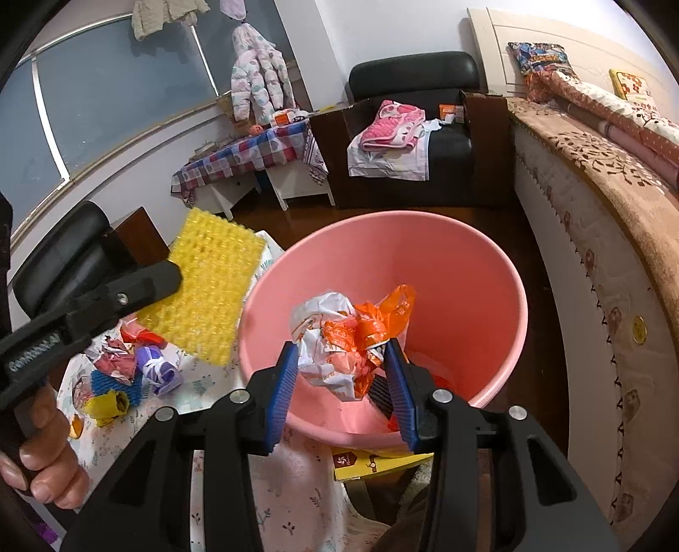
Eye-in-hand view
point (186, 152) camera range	1700 mm
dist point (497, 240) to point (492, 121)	490 mm
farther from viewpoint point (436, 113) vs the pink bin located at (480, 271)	Point (436, 113)
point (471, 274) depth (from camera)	224 mm
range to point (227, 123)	1996 mm
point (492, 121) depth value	769 mm
